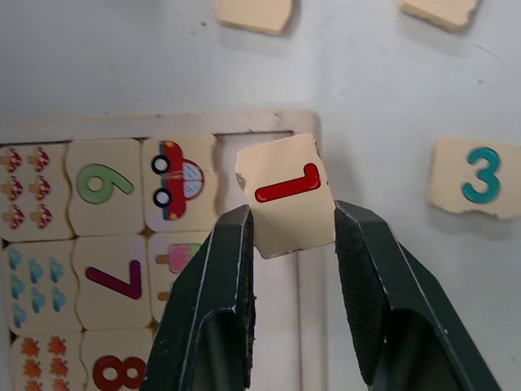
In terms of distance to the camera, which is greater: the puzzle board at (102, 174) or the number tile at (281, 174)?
puzzle board

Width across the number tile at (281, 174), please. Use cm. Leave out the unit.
2.4

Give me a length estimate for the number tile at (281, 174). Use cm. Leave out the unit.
3.4

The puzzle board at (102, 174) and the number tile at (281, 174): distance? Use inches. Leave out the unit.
2.8

